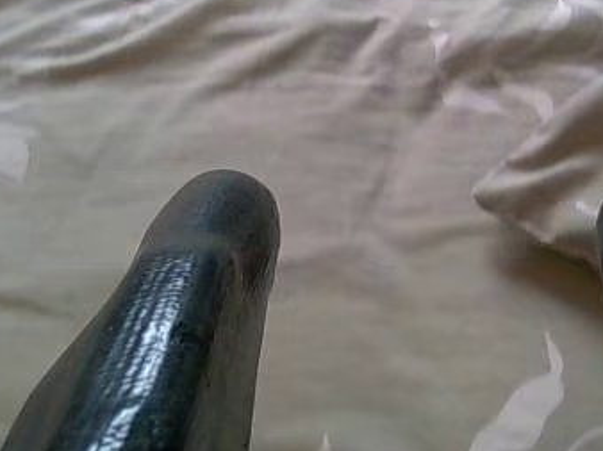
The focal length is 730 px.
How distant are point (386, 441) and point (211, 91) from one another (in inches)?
8.47

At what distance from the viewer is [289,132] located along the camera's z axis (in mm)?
393

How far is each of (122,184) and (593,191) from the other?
239mm

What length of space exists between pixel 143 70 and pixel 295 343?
7.55 inches

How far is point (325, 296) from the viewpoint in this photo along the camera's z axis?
0.346 meters

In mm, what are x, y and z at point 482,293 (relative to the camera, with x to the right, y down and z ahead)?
(86, 32, 335)

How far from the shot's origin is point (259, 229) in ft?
0.302

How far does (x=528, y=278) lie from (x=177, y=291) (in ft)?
0.956

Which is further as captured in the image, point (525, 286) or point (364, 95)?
point (364, 95)

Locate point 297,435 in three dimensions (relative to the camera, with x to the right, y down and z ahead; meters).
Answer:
(-0.001, 0.090, 0.318)

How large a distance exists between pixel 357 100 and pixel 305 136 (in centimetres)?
3.7

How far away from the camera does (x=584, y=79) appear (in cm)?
38.1

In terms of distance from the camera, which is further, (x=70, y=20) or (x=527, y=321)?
(x=70, y=20)

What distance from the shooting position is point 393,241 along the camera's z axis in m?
0.356

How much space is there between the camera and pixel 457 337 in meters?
0.327

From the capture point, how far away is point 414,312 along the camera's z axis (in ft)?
1.105

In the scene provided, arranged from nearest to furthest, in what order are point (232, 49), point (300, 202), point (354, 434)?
point (354, 434), point (300, 202), point (232, 49)

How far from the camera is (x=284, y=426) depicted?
12.61 inches

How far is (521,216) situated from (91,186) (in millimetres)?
223

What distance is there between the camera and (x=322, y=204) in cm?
37.0

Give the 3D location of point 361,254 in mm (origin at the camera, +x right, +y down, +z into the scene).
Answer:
(30, 14, 354)

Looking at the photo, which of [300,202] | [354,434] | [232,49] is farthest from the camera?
[232,49]
